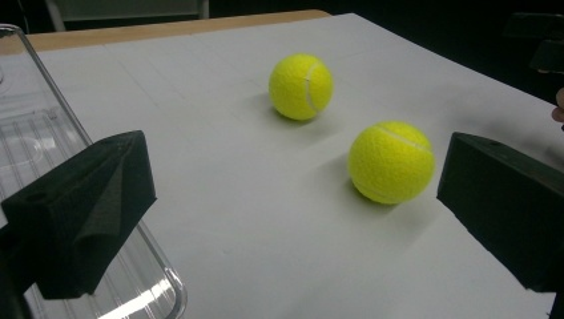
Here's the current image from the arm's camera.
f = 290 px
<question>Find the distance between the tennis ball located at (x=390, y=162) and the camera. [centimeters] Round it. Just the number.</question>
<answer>21</answer>
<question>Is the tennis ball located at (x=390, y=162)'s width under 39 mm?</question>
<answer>no</answer>
